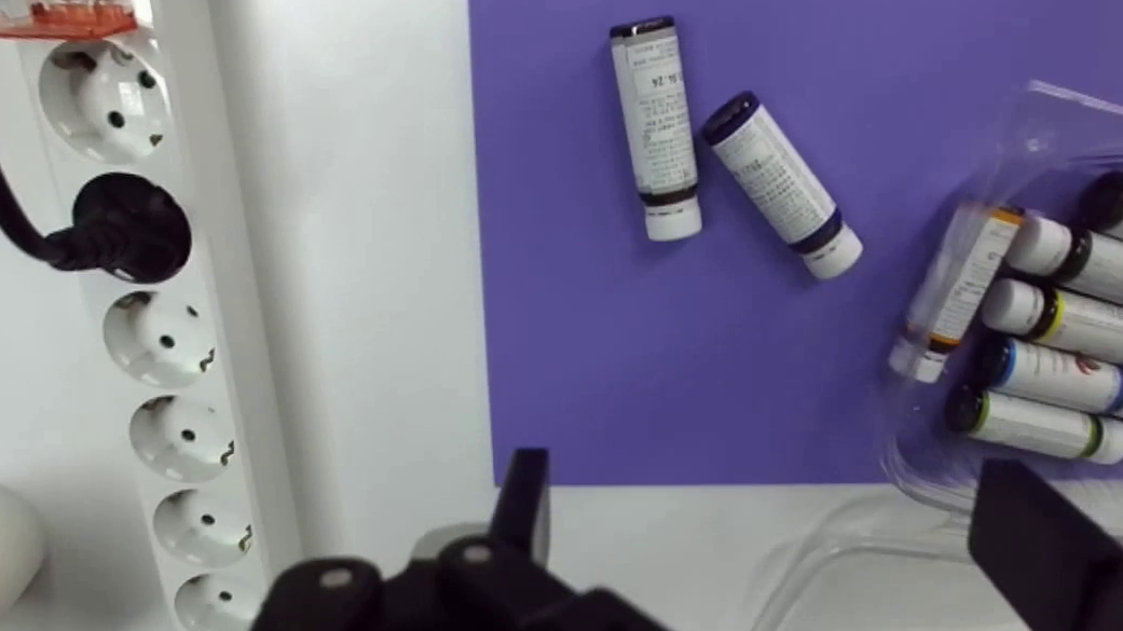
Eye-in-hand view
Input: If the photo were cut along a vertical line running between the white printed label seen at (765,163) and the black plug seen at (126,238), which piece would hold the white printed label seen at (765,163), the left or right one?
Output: right
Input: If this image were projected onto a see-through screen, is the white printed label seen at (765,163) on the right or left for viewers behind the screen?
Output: left
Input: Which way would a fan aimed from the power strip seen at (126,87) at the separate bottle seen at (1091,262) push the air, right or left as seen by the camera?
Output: right
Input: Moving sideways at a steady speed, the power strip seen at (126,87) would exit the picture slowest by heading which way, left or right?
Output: right
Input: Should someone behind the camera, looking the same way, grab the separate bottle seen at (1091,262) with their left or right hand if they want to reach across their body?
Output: left
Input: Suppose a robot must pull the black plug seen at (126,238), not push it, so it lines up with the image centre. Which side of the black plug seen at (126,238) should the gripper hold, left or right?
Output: right
